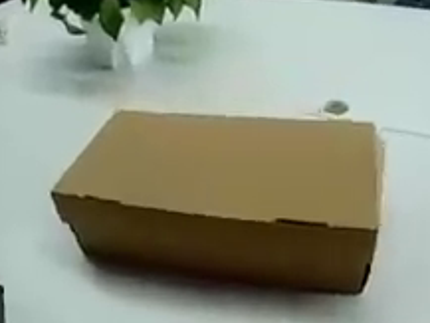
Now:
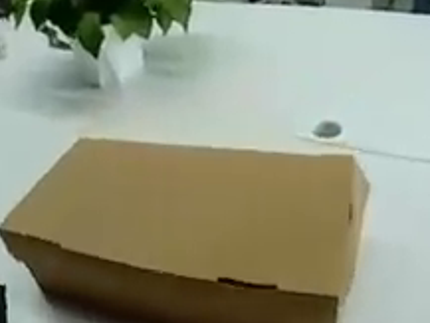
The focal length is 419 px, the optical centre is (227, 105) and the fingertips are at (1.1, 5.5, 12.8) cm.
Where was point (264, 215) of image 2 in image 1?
[304, 170]
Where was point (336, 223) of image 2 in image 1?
[367, 174]
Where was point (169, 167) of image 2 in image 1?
[210, 133]
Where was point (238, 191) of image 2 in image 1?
[277, 151]
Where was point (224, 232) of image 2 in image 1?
[271, 184]
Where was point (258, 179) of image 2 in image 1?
[293, 141]
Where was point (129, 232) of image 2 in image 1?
[185, 188]
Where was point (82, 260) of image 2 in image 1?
[140, 215]
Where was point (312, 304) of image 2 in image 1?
[359, 240]
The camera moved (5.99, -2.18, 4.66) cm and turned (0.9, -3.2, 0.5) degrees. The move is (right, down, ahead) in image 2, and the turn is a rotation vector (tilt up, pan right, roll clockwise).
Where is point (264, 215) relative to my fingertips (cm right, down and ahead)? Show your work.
In image 1: (304, 170)
Lens distortion: small
With the camera's turn undone = (304, 170) rotated by (-0.9, 3.2, -0.5) degrees = (329, 177)
Shift in x = 329 - 264 = 65 px
Pixels from centre = 329 - 227 = 102 px
Depth = (focal length * move right - pixels from centre * move ahead) / shift = (419 * 5.99 - 102 * 4.66) / 65 = (2509.81 - 475.32) / 65 = 2034.49 / 65 = 31.3 cm
Right of the camera: about 2.9 cm
Down from the camera: about 8.4 cm
Offset = (right, down, depth) - fingertips = (2.9, 8.4, 31.3) - (1.1, 5.5, 12.8) = (1.8, 2.9, 18.5) cm
If I closed now, would that point be between the fingertips? no
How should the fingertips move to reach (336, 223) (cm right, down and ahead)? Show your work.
In image 1: (367, 174)
Lens distortion: small
With the camera's turn undone = (367, 174) rotated by (-0.9, 3.2, -0.5) degrees = (395, 181)
Shift in x = 395 - 336 = 59 px
Pixels from centre = 395 - 227 = 168 px
Depth = (focal length * move right - pixels from centre * move ahead) / shift = (419 * 5.99 - 168 * 4.66) / 59 = (2509.81 - 782.88) / 59 = 1726.93 / 59 = 29.3 cm
Right of the camera: about 8.1 cm
Down from the camera: about 8.7 cm
Offset = (right, down, depth) - fingertips = (8.1, 8.7, 29.3) - (1.1, 5.5, 12.8) = (7.0, 3.2, 16.5) cm
If I closed now, would that point be between the fingertips? no
